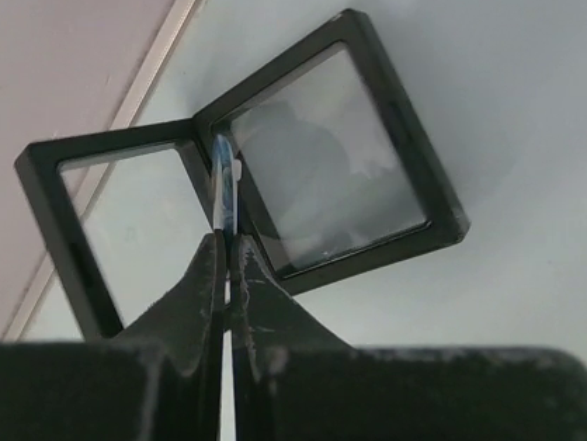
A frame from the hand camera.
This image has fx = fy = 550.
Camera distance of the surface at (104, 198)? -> Depth: 0.205 m.
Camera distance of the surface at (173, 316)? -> Depth: 0.089 m.
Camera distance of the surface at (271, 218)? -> Depth: 0.170 m.
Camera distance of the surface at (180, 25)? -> Depth: 0.173 m.
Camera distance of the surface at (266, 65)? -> Depth: 0.157 m.
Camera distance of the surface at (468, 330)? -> Depth: 0.156 m.
